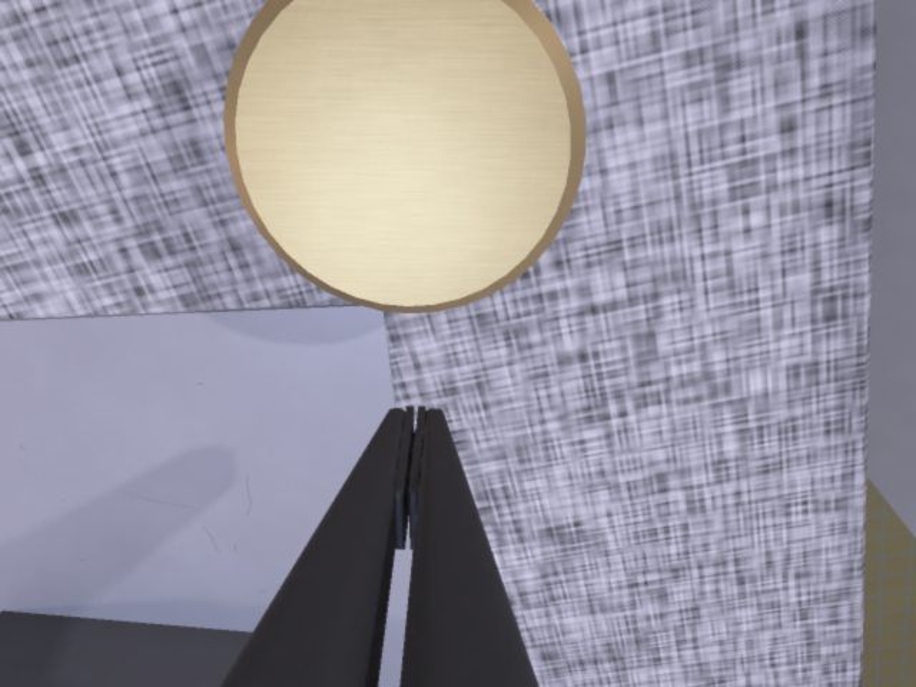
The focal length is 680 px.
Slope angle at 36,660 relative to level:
90°
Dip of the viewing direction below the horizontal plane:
62°
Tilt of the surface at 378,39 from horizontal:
0°
